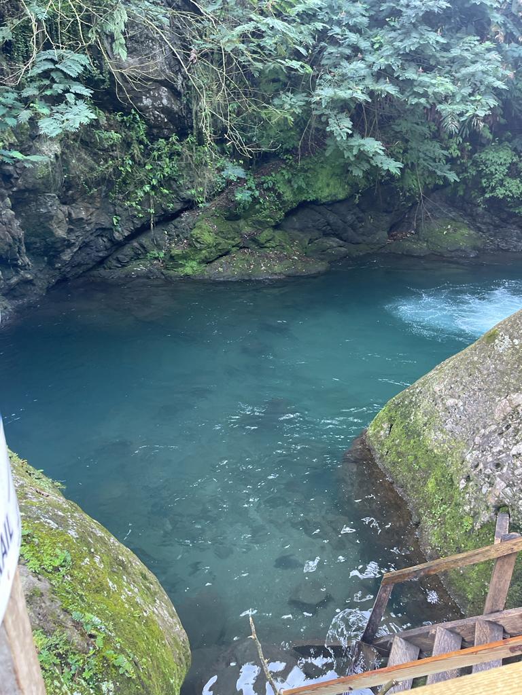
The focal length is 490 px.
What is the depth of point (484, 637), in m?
3.494
